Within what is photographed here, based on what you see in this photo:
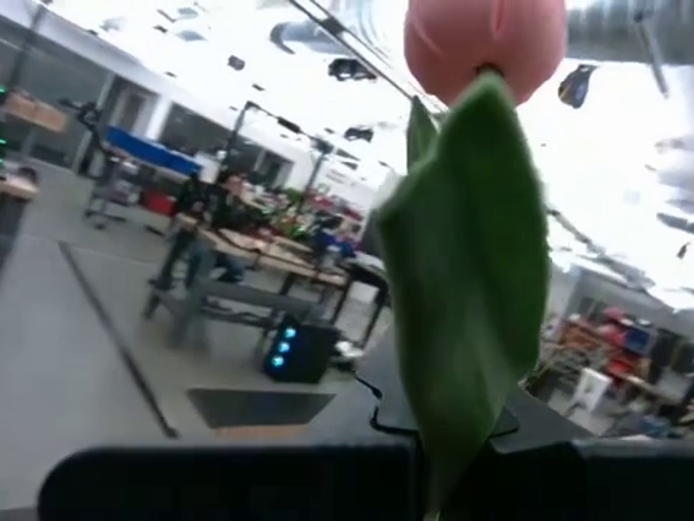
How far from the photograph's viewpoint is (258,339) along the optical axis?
159.81 inches

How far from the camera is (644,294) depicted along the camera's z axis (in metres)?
4.379

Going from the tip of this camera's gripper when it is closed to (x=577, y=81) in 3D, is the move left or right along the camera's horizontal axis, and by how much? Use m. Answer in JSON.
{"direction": "right", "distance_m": 1.586}

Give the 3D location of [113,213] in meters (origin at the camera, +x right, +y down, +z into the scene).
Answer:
(-2.648, -0.535, 5.524)

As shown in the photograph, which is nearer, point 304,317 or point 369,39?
point 369,39

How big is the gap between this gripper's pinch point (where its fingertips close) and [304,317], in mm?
3516

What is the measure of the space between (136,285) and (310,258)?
1.554 meters

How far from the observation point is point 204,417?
2592 mm

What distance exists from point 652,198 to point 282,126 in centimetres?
361.7

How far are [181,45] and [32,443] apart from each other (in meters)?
4.082

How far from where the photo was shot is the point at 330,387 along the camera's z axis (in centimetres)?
371.1

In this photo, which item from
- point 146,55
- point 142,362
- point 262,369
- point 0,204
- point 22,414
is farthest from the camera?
point 146,55

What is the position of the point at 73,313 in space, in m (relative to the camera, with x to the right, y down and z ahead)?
(-1.780, 0.345, 3.171)

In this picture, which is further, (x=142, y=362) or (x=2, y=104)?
(x=142, y=362)

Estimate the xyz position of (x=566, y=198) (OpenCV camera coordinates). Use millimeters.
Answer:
(2191, -615, 4526)

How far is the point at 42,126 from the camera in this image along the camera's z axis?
16.828 ft

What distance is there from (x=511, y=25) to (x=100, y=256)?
16.385 ft

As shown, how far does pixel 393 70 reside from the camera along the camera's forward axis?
3.190 metres

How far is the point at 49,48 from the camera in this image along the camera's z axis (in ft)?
16.417

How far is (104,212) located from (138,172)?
623mm

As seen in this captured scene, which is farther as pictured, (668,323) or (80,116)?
(80,116)

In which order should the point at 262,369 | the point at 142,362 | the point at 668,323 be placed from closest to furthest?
the point at 142,362 < the point at 262,369 < the point at 668,323

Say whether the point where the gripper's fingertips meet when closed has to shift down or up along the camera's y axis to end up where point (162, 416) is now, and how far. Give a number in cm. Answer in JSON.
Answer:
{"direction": "down", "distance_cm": 77.6}

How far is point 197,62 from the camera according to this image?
483.2 cm

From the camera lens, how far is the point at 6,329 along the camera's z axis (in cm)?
266.8

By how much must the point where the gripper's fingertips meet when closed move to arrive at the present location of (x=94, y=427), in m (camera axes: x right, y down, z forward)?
(-1.140, 0.726, 2.048)

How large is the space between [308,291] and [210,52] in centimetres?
268.8
